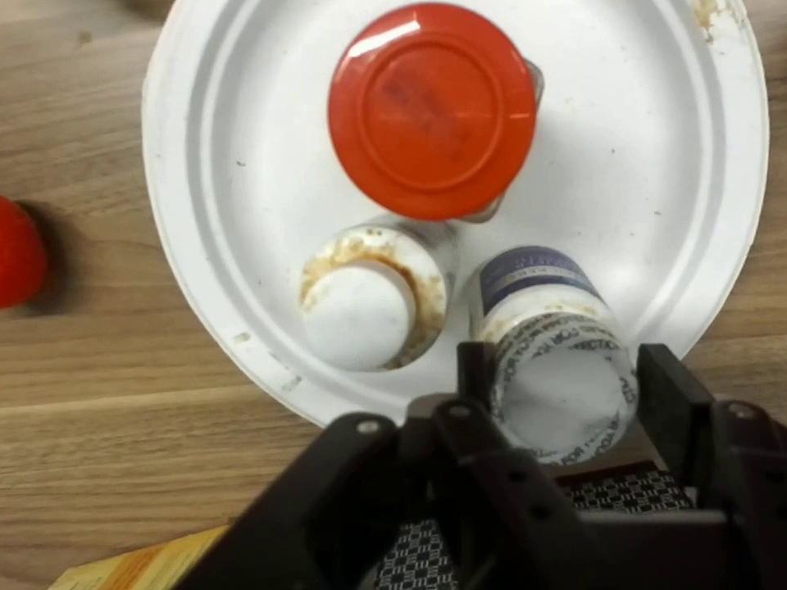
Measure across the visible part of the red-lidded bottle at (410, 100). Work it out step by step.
Real span ≈ 4.2 cm
Edges: (337, 64), (526, 158)
Span in pixels = sqrt((526 - 337)^2 + (158 - 64)^2) = 211 px
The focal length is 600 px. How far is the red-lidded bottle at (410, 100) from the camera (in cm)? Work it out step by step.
Distance = focal length * real span / span in pixels = 600 * 4.2 / 211 = 11.9 cm
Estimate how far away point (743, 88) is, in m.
0.200
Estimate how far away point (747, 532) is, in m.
0.084
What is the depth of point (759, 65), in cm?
19.9
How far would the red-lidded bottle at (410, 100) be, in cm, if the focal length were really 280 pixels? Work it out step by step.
Distance = focal length * real span / span in pixels = 280 * 4.2 / 211 = 5.6 cm
